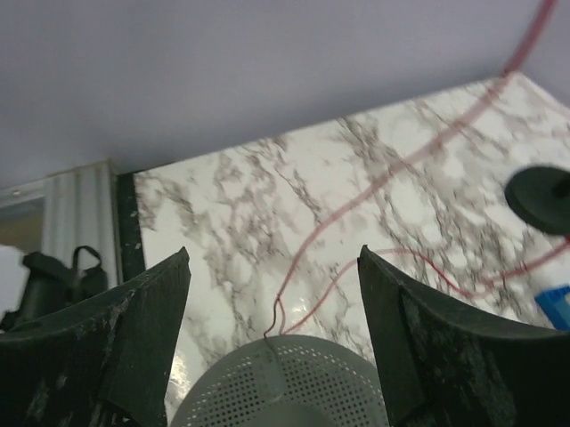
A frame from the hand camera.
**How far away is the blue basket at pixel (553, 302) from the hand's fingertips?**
0.36 metres

